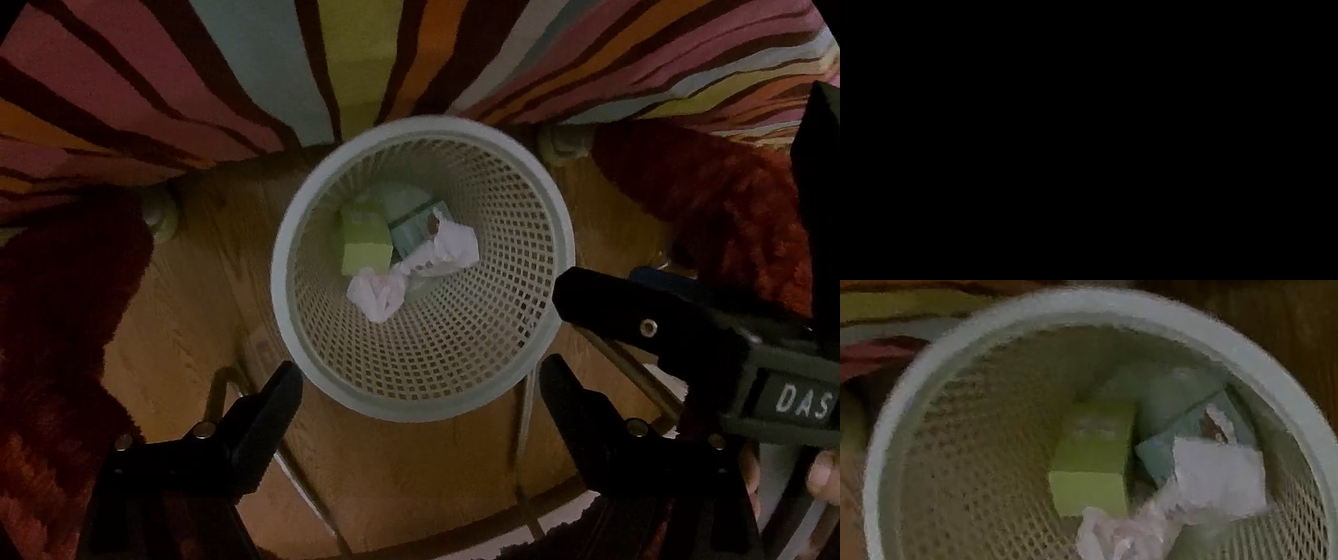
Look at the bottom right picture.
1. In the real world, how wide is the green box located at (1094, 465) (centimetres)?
5.8 centimetres.
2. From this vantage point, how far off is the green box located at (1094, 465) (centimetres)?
37.5 centimetres.
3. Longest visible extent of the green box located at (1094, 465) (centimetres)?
9.1 centimetres.
